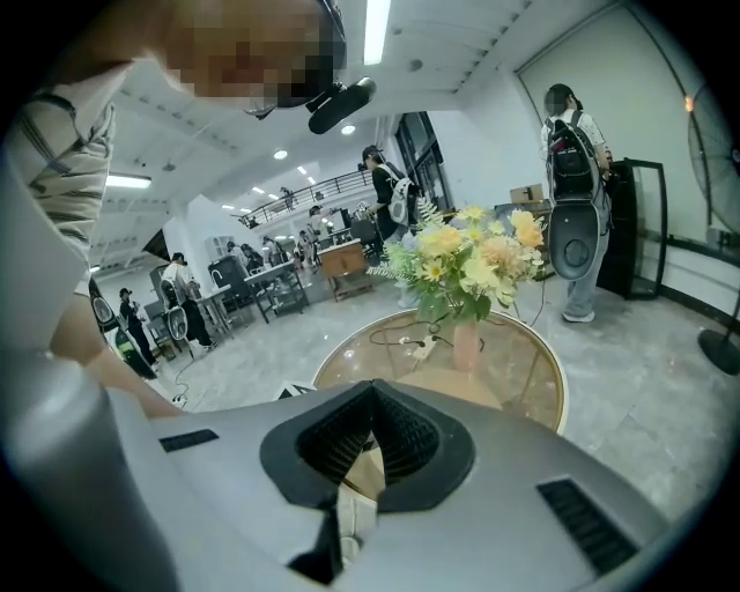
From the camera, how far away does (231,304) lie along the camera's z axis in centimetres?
278.3

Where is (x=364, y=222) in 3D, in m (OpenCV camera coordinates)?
(-0.100, -1.235, 2.888)

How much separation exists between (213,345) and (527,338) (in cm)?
352.0

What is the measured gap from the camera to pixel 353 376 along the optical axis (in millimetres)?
516

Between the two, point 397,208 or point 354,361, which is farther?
point 397,208

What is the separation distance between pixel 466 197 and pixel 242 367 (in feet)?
14.76

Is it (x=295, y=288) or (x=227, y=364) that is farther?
(x=295, y=288)

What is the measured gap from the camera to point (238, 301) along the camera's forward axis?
112.60 inches

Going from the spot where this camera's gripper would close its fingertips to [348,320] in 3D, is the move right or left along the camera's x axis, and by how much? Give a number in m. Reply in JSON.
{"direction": "left", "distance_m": 0.226}

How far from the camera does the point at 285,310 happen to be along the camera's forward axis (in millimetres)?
2758

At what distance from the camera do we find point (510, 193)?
1899 mm

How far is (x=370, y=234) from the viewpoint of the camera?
9.626ft

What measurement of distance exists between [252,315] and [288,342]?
178.5 cm

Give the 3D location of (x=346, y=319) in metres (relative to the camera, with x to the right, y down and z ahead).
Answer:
(-0.263, 0.279, 1.869)

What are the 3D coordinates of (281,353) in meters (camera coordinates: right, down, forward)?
(-0.878, 0.585, 1.568)

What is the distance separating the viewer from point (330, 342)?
4.981 ft

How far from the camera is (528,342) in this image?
355 millimetres

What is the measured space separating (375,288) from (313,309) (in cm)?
94.9

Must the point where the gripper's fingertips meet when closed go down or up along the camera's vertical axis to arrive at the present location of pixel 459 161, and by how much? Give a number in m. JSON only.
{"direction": "up", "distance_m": 2.652}

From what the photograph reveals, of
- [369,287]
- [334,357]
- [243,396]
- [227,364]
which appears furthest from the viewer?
[369,287]

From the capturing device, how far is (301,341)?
1675mm

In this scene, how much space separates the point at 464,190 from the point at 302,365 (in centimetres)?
399.4

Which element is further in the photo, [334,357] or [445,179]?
[445,179]

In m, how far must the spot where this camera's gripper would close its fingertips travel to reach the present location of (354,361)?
0.48

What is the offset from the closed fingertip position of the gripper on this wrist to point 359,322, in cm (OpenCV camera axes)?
(-10.9, 22.9, 162.9)

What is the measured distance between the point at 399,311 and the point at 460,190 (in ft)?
10.34

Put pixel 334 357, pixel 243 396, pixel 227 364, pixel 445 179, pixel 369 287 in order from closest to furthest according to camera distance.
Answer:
1. pixel 334 357
2. pixel 243 396
3. pixel 227 364
4. pixel 369 287
5. pixel 445 179
